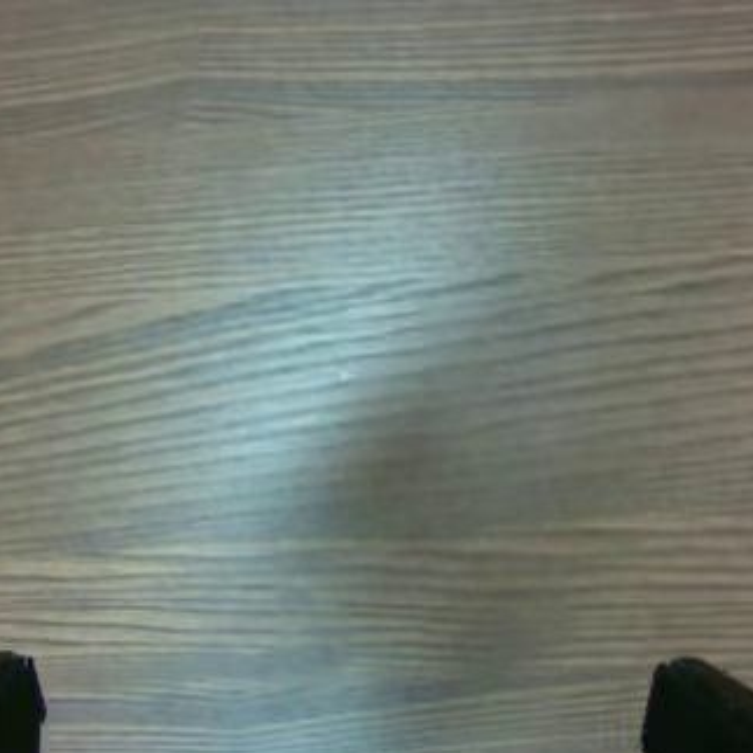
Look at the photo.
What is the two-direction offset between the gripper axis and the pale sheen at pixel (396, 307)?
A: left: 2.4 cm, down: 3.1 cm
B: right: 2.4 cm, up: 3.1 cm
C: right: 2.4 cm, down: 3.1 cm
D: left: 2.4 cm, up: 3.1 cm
C
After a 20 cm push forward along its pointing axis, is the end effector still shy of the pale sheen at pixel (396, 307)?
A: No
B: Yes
B
